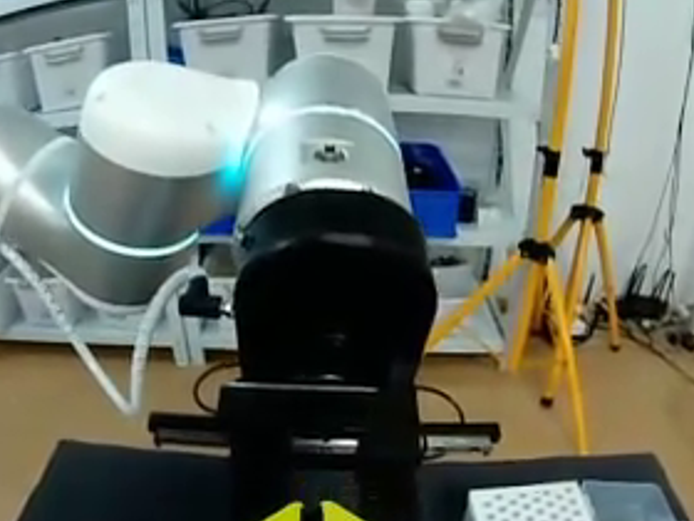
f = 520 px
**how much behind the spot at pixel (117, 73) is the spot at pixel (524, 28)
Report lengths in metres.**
Around 1.35 meters.

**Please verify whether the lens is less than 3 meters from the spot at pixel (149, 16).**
Yep.

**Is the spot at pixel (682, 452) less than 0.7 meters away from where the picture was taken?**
Nope.

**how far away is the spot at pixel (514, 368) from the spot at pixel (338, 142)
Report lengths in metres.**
Around 1.70 meters.

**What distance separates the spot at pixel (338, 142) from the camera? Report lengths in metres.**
Around 0.26 meters.

